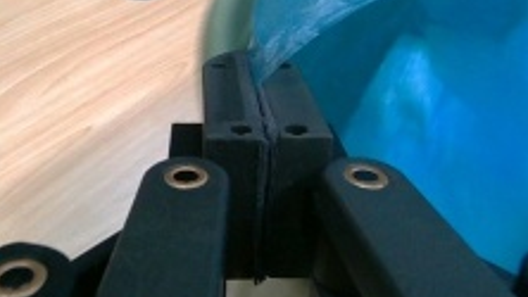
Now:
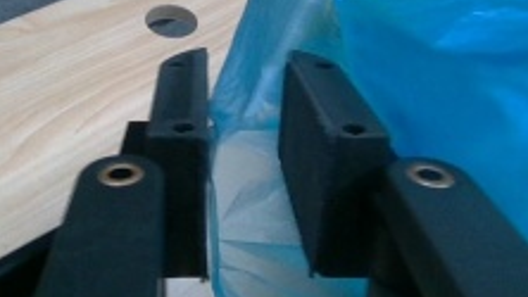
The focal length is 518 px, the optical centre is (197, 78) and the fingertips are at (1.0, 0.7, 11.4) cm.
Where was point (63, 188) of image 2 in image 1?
[30, 149]
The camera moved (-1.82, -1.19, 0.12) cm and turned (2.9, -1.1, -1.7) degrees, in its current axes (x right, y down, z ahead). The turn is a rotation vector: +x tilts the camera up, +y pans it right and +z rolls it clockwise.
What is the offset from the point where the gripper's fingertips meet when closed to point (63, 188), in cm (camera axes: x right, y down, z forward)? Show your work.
Match in image 1: (30, 149)
Lens distortion: small
With the camera's turn undone = (30, 149) rotated by (-2.9, 1.1, 1.7) degrees = (37, 171)
Parallax in x = 37 − 63 = -26 px
Pixels from centre = 37 − 197 = -160 px
Depth = (focal length × move right − pixels from centre × move ahead) / parallax = (518 × (-1.82) − (-160) × 0.12) / (-26) = (-942.76 − (-19.2)) / (-26) = -923.56 / (-26) = 35.5 cm
Right of the camera = (x − centre x) × depth / focal length = (63 − 197) × 35.5 / 518 = -9.2 cm
Down from the camera = (y − centre y) × depth / focal length = (188 − 78) × 35.5 / 518 = 7.5 cm
From the fingertips = (right, down, depth) − fingertips = (-9.2, 7.5, 35.5) − (1.0, 0.7, 11.4) = (-10.2, 6.8, 24.1) cm
Between the fingers? no
